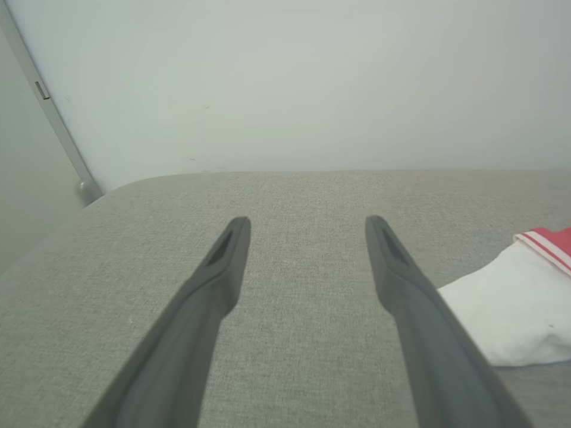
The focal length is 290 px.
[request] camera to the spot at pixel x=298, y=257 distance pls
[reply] 25.8 cm
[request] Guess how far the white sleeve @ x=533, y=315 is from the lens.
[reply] 15.4 cm
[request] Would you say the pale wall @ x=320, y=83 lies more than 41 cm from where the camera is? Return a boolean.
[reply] true
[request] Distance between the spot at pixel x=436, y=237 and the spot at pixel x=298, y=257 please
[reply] 12.8 cm
